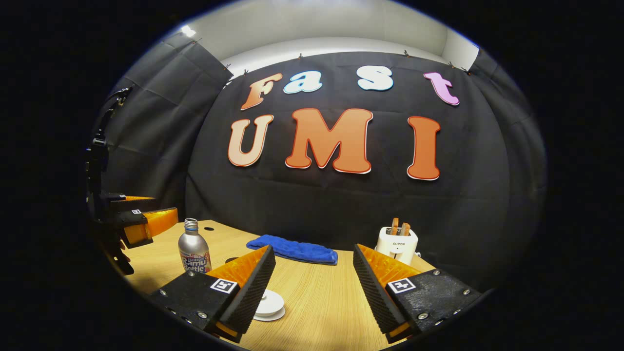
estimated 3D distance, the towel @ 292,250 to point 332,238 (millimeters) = 188
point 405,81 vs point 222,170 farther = point 222,170
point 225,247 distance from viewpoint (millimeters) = 486
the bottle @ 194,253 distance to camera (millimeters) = 191
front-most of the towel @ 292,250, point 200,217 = towel @ 292,250
